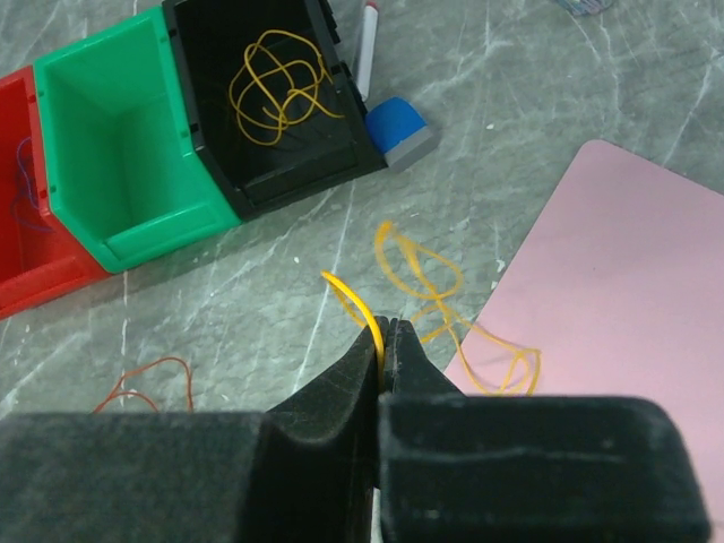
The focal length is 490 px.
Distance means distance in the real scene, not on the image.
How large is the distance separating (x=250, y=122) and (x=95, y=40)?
0.435ft

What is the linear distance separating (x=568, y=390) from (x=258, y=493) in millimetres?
339

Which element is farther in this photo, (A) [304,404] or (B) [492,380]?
(B) [492,380]

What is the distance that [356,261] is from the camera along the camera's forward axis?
398 mm

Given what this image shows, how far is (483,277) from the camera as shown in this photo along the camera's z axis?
1.201ft

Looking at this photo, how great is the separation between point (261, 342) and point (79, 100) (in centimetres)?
27.0

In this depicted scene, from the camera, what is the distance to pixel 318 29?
1.177ft

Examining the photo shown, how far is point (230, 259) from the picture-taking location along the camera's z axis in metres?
0.431

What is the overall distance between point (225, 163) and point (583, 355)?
30.0 cm

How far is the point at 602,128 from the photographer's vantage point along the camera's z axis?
364mm

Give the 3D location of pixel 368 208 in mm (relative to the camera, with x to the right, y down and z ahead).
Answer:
(6, -52, 405)

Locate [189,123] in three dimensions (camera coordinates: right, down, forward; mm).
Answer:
(-125, -108, 372)

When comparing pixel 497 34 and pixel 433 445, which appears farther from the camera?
pixel 497 34

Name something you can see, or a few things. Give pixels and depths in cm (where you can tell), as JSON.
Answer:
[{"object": "pink clipboard", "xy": [691, 293], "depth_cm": 32.0}, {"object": "blue eraser", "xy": [397, 125], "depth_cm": 39.0}, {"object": "red bin", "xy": [23, 290], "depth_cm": 43.4}, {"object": "green bin", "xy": [166, 232], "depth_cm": 40.7}, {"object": "black bin", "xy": [301, 180], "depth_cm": 38.7}, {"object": "yellow cable", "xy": [420, 272]}]

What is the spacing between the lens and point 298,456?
4.3cm

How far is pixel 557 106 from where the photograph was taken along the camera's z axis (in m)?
0.378

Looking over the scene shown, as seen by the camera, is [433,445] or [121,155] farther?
[121,155]

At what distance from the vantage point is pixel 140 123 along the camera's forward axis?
486 millimetres
